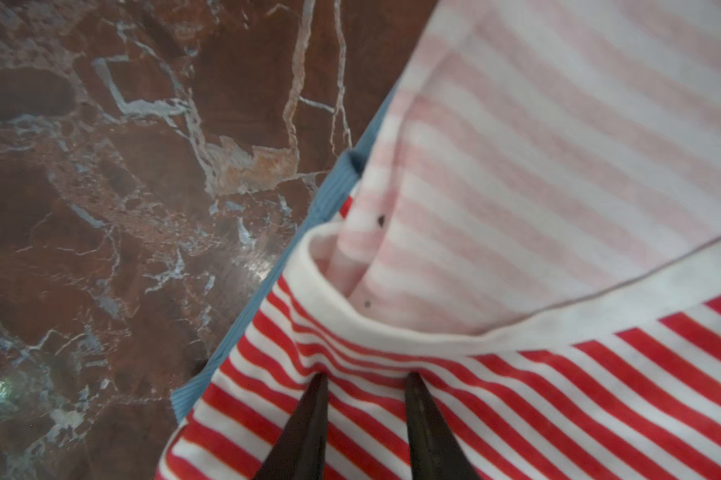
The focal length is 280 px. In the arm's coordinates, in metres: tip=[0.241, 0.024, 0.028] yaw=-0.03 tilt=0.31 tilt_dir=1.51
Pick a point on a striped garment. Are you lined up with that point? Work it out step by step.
Striped garment: at (538, 262)
Spot straight below the gripper: (365, 389)
Error right in the picture ≈ 0.052 m
Error up in the picture ≈ 0.044 m
Picture right, in the arm's axes = (cos(yaw), sin(yaw)) = (cos(-0.03), sin(-0.03)) = (1.000, -0.030)
Picture up, in the arm's axes = (-sin(yaw), cos(yaw)) = (0.030, 1.000)
Move = error right × picture right + error up × picture up = 0.052 × (1.000, -0.030) + 0.044 × (0.030, 1.000) = (0.053, 0.042) m
New position = tip + move = (0.241, 0.024) + (0.053, 0.042) = (0.294, 0.066) m
Distance to move = √(0.053² + 0.042²) = 0.068 m
Lined up (within 0.02 m)? 0.068 ≥ 0.02, so no
